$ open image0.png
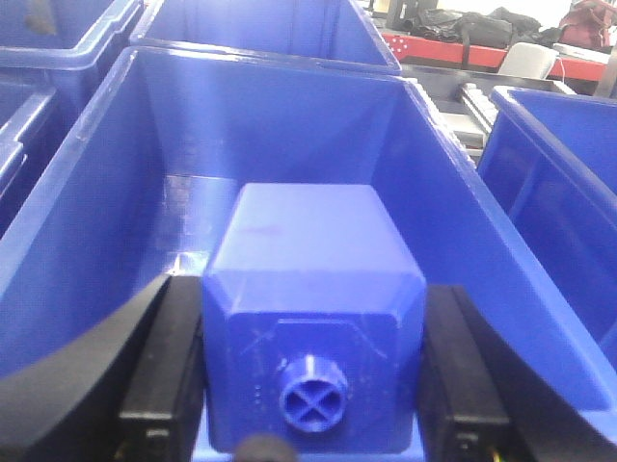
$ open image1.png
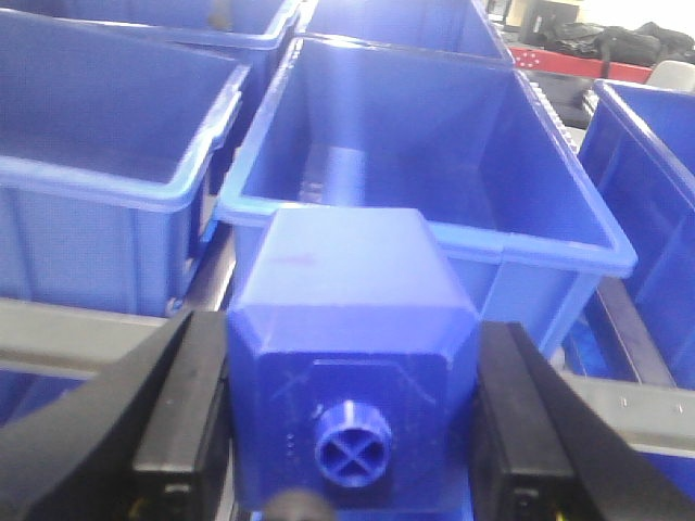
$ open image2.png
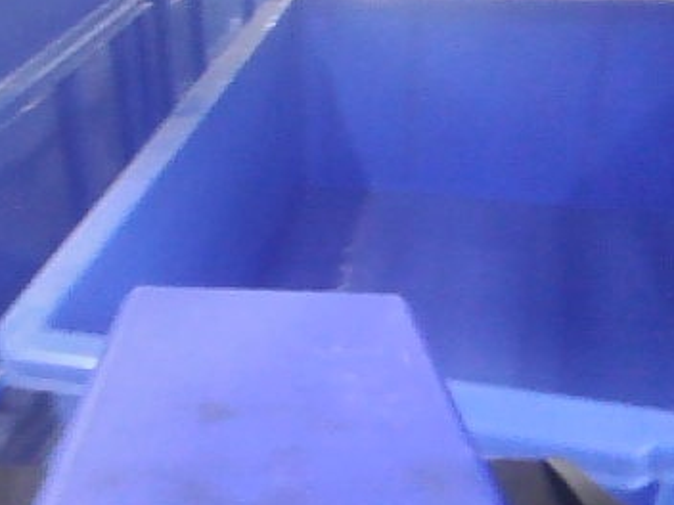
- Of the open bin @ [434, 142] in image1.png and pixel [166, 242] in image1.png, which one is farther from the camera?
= open bin @ [434, 142] in image1.png
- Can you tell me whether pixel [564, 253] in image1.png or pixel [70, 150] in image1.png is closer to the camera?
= pixel [564, 253] in image1.png
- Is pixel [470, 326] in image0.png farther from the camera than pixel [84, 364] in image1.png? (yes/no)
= No.
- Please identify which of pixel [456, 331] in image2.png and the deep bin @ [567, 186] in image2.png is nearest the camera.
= pixel [456, 331] in image2.png
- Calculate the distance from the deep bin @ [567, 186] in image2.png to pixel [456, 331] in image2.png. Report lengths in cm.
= 18
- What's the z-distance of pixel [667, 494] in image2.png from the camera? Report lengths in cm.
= 31
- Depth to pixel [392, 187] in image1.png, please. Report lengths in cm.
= 80
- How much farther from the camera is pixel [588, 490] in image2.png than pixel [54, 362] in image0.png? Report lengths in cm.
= 2
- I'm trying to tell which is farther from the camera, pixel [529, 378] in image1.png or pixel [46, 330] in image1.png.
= pixel [46, 330] in image1.png
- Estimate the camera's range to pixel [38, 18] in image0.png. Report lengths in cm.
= 73
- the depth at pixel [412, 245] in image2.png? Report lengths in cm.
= 71
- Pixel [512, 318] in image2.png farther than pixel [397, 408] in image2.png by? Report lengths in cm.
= 53
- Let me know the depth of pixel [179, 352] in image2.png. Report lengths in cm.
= 10
